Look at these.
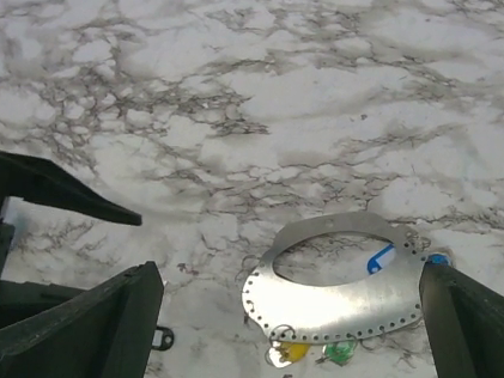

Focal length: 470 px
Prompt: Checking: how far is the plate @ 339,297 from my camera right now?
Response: about 410 mm

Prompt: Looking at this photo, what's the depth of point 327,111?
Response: about 513 mm

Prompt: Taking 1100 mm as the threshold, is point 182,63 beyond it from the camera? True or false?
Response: false

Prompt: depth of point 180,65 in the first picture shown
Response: about 604 mm

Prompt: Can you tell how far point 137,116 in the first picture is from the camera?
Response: about 582 mm

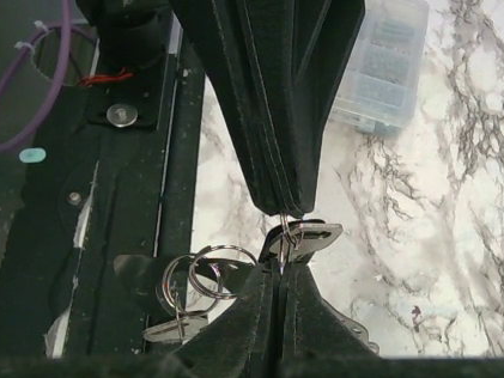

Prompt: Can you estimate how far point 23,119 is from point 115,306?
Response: about 219 mm

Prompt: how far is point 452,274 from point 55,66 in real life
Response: about 466 mm

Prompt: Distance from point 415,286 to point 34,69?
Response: about 452 mm

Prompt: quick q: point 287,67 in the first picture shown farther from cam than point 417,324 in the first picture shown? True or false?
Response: true

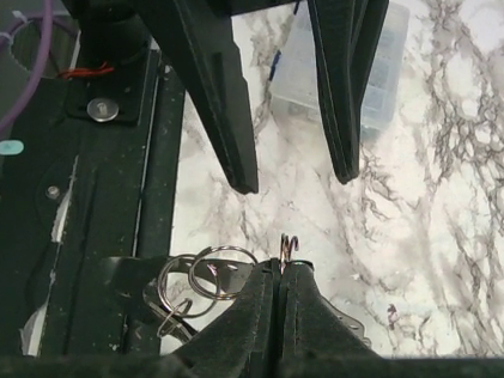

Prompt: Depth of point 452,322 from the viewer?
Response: about 427 mm

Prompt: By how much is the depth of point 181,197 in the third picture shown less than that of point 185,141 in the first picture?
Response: 81 mm

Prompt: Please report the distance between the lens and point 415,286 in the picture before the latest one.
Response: about 426 mm

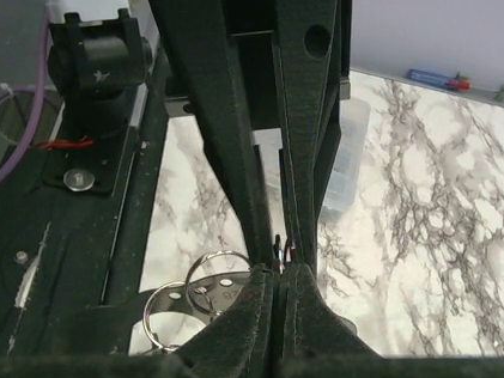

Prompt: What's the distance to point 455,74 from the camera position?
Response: about 846 mm

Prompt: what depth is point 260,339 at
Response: about 84 mm

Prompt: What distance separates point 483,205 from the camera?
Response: about 642 mm

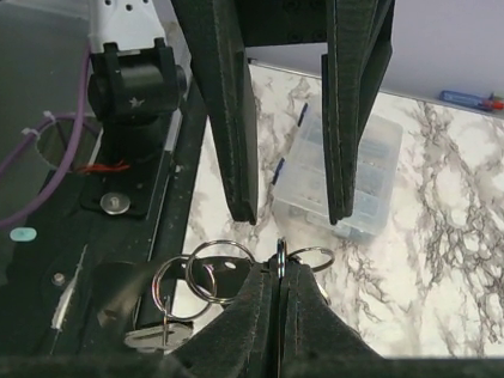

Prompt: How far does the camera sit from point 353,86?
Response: about 127 mm

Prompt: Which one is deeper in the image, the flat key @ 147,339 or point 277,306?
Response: the flat key @ 147,339

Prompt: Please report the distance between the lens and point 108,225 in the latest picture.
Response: about 512 mm

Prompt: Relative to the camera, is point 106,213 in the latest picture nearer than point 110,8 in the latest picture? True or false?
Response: false

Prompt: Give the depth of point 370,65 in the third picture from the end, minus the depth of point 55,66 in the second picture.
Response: -358 mm

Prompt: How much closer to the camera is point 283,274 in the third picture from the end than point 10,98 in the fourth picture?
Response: 444 mm

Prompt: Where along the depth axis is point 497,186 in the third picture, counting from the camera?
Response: about 517 mm

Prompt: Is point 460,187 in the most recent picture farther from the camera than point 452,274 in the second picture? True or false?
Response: true

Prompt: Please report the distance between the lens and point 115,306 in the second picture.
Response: about 406 mm

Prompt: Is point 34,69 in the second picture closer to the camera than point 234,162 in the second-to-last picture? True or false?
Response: false

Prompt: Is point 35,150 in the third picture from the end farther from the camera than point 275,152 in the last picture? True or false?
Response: false

